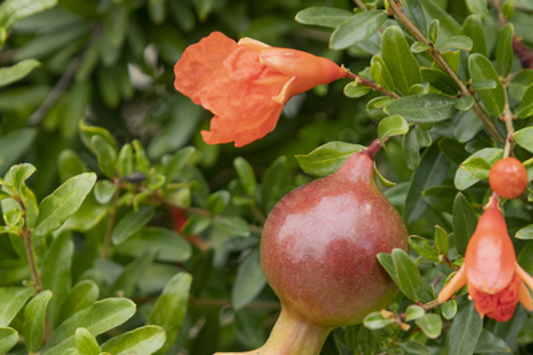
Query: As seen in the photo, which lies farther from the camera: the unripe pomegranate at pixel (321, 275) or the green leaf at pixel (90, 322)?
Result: green leaf
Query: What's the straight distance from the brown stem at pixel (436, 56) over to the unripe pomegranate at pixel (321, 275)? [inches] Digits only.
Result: 2.4
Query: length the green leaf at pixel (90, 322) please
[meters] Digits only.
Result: 0.026
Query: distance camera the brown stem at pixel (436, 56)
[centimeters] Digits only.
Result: 26.8
